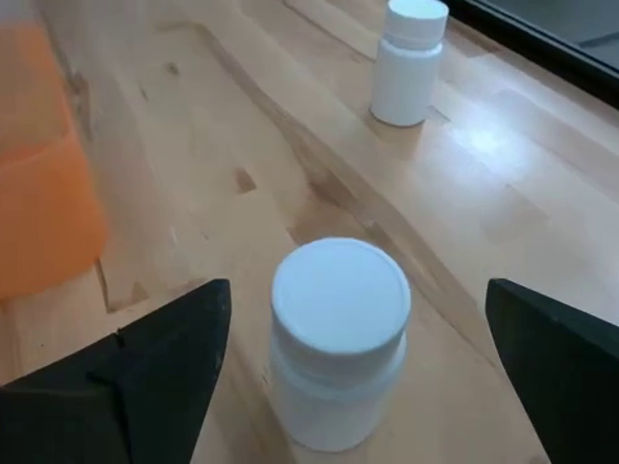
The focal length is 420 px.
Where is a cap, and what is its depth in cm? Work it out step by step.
Location: (414, 23)
Endpoints: (384, 24), (445, 24)
Size in the image = 445 - 384 = 61 px
Physical size: about 3.4 cm
Depth = focal length * physical size / size in the image = 420 * 3.4 / 61 = 23.4 cm
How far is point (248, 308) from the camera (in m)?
0.182
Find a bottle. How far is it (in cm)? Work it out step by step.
Location: (405, 70)
Endpoints: (377, 55), (437, 67)
Size in the image = sqrt((437 - 377)^2 + (67 - 55)^2) = 61 px
Physical size: about 3.7 cm
Depth = focal length * physical size / size in the image = 420 * 3.7 / 61 = 25.5 cm
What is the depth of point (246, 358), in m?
0.166
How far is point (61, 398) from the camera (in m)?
0.048
